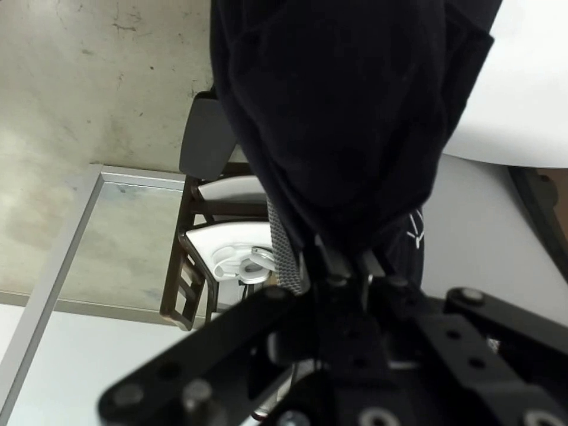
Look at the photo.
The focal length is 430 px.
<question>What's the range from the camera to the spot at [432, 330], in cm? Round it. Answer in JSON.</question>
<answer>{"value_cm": 10}</answer>
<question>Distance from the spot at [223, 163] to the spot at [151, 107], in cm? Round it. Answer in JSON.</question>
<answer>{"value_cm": 90}</answer>
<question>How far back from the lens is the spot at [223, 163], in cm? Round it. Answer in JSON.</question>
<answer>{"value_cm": 85}</answer>
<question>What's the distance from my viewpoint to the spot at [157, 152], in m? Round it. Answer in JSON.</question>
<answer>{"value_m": 1.81}</answer>
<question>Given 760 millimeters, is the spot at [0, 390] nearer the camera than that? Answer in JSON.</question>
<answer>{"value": false}</answer>
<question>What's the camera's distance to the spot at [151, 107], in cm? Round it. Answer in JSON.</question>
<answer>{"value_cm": 161}</answer>
